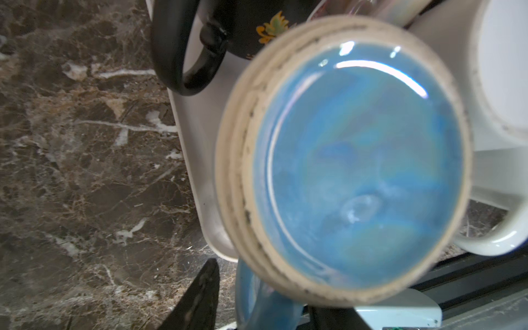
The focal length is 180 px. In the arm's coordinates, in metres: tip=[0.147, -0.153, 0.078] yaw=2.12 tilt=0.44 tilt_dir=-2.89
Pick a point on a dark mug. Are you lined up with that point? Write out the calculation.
Dark mug: pixel (242, 24)
Where the gripper would land: (248, 222)
Gap right in the picture ≈ -0.006 m
Gap up in the picture ≈ 0.128 m
Picture right, in the arm's axes = (cos(yaw), sin(yaw)) = (cos(2.12), sin(2.12)) = (-0.522, 0.853)
Picture up, in the arm's axes = (-sin(yaw), cos(yaw)) = (-0.853, -0.522)
Move = gap right × picture right + gap up × picture up = -0.006 × (-0.522, 0.853) + 0.128 × (-0.853, -0.522) = (-0.106, -0.072) m
Goal = tip + move = (0.147, -0.153) + (-0.106, -0.072) = (0.041, -0.225) m
Length of the move = √((-0.106)² + (-0.072)²) = 0.128 m
Lined up (within 0.02 m)? 0.128 ≥ 0.02, so no
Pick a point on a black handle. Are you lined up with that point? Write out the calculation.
Black handle: pixel (175, 13)
Where the gripper would land: (248, 222)
Gap right in the picture ≈ -0.034 m
Gap up in the picture ≈ 0.107 m
Picture right, in the arm's axes = (cos(yaw), sin(yaw)) = (cos(2.12), sin(2.12)) = (-0.522, 0.853)
Picture up, in the arm's axes = (-sin(yaw), cos(yaw)) = (-0.853, -0.522)
Move = gap right × picture right + gap up × picture up = -0.034 × (-0.522, 0.853) + 0.107 × (-0.853, -0.522) = (-0.074, -0.085) m
Goal = tip + move = (0.147, -0.153) + (-0.074, -0.085) = (0.073, -0.238) m
Length of the move = √((-0.074)² + (-0.085)²) = 0.113 m
Lined up (within 0.02 m)? 0.113 ≥ 0.02, so no
